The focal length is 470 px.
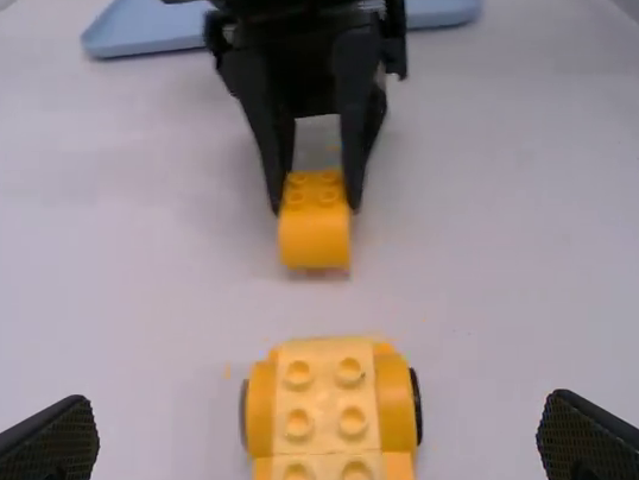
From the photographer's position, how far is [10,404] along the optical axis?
19.4cm

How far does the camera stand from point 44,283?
242 mm

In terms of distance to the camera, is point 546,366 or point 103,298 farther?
point 103,298

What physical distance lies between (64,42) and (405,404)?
1.706 ft

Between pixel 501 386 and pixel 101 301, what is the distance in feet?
0.620

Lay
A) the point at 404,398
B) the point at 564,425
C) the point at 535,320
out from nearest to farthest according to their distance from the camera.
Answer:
the point at 564,425
the point at 404,398
the point at 535,320

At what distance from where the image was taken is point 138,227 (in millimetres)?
266

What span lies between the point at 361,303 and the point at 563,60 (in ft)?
0.903

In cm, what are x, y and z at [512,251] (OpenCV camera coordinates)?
(9.5, 0.6, 22.7)

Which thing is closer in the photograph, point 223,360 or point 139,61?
point 223,360

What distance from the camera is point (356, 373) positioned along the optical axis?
14.5 centimetres

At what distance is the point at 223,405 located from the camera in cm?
18.5

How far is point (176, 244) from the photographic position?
0.831 ft

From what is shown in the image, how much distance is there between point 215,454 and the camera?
0.171 meters

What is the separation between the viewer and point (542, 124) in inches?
11.80

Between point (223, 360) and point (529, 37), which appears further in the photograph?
point (529, 37)

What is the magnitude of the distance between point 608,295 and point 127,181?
10.90 inches

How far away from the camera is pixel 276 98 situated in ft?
0.751

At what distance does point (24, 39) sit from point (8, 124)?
0.196 metres

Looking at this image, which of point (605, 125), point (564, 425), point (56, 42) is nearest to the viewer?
point (564, 425)

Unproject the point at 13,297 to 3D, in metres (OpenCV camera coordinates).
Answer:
(-0.159, 0.030, 0.237)

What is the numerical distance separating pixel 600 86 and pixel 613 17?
0.406ft

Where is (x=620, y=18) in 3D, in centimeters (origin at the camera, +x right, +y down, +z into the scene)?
(25.6, -18.8, 39.6)
